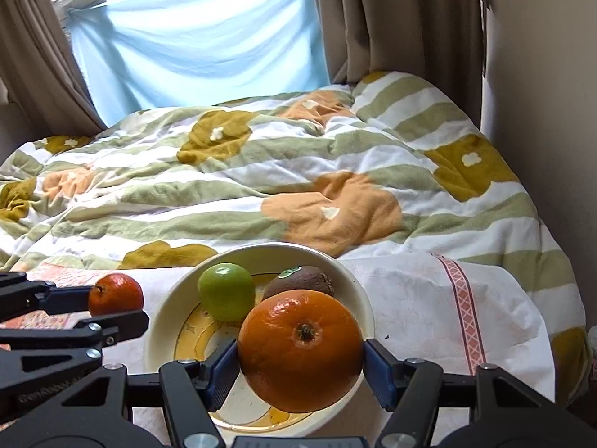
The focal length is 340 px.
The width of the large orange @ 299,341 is 4.8 centimeters.
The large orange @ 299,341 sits 12.2 centimeters from the camera.
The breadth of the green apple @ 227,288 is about 5.1 centimeters.
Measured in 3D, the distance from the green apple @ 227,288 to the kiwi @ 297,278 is 6.2 centimeters.
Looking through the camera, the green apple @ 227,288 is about 28.9 centimeters away.
